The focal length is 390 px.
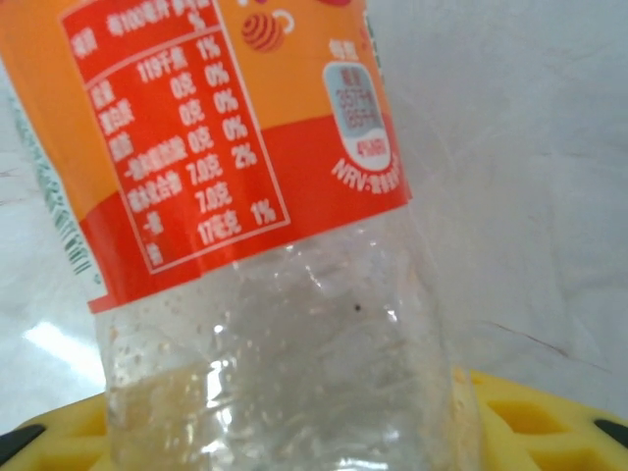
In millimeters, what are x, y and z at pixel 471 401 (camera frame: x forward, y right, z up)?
(69, 29, -30)

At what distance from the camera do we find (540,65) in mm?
112

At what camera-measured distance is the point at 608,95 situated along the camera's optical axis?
111mm

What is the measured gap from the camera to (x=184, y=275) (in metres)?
0.056

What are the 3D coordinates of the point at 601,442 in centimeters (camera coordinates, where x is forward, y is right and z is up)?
(5.6, 4.3, -3.0)

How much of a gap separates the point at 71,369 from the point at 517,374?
12.9 centimetres

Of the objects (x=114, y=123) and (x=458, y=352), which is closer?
(x=114, y=123)

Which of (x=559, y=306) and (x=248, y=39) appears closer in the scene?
(x=248, y=39)

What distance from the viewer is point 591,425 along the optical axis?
0.061 m

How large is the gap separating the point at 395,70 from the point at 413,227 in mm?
46

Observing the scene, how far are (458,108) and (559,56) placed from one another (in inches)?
1.33

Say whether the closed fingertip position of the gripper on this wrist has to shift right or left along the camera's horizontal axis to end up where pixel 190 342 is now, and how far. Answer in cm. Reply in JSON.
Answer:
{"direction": "left", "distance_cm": 2.0}

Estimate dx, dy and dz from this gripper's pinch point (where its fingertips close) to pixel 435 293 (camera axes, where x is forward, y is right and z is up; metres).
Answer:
(0.016, 0.034, 0.019)

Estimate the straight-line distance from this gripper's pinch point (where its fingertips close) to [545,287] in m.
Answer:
0.071

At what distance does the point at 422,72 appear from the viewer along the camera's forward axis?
0.112 meters

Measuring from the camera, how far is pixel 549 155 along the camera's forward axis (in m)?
0.111

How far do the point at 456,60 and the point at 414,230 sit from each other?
0.052m

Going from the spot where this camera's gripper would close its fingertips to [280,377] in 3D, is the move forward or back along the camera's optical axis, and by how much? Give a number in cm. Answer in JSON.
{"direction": "back", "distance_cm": 3.4}

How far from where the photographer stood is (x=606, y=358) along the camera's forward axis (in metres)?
0.109

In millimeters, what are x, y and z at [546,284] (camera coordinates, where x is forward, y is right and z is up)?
(110, 68, -14)

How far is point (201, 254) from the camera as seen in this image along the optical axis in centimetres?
5.6

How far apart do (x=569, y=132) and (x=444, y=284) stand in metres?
0.057

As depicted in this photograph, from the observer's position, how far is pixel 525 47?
0.112 metres

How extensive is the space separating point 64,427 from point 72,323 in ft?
0.187
